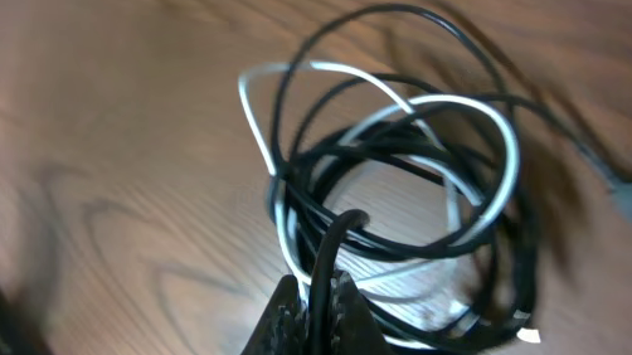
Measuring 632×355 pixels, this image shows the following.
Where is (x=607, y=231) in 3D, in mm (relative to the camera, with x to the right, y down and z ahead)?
(149, 27, 211)

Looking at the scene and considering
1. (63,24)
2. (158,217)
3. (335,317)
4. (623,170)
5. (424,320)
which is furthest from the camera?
(63,24)

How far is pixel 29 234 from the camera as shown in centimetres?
44.7

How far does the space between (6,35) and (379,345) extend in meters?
0.626

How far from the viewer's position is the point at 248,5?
0.324m

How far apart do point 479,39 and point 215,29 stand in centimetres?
20.9

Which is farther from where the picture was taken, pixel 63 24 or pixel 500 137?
pixel 63 24

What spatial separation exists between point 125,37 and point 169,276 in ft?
0.773

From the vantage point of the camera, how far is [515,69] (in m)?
0.234

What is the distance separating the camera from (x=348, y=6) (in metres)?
0.284

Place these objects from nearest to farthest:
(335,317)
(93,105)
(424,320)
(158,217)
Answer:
(335,317) → (424,320) → (158,217) → (93,105)

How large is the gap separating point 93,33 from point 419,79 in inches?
13.76

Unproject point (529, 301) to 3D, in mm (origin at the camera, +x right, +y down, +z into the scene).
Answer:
(112, 65, 218)

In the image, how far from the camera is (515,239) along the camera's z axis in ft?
0.738

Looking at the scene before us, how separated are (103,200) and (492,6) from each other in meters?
0.367

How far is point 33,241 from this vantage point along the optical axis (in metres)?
0.444

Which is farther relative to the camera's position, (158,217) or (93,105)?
(93,105)

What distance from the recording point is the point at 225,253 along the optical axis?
32.0cm

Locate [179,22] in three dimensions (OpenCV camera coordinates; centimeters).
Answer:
(-12.3, -14.0, 35.8)

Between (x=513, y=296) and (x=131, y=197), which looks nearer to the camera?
(x=513, y=296)

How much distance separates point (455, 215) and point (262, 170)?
0.467ft

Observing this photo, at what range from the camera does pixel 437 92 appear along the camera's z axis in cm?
25.1

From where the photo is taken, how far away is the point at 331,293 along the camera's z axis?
0.087 meters
